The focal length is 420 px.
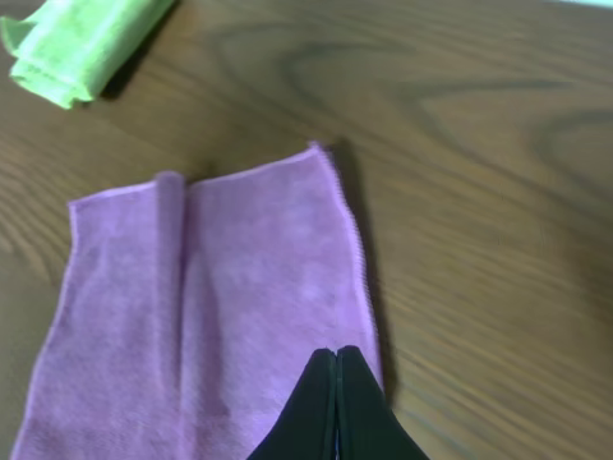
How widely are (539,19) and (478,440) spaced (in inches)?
10.68

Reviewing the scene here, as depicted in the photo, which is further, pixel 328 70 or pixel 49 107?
pixel 49 107

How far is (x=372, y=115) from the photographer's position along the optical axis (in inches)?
11.62

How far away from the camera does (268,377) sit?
0.835 ft

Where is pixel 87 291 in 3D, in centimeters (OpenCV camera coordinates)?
(-17.0, 4.8, 33.2)

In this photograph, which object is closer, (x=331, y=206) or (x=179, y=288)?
(x=331, y=206)

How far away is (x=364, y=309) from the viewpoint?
0.248m

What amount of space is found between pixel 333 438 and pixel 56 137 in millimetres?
442

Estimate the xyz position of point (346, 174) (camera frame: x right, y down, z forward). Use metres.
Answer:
(0.028, -0.039, 0.287)

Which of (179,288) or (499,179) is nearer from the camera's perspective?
(499,179)

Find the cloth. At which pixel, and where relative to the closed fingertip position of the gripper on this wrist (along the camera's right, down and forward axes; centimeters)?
(208, 307), offset (-7.2, 1.9, 19.4)

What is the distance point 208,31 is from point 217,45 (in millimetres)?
23

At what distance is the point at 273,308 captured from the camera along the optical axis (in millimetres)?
270

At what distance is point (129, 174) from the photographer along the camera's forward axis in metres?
0.361

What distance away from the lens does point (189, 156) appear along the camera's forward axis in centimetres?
34.4

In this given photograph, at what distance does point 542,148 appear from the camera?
0.244 meters

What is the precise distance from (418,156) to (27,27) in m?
0.402

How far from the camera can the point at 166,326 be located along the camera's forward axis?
0.295m
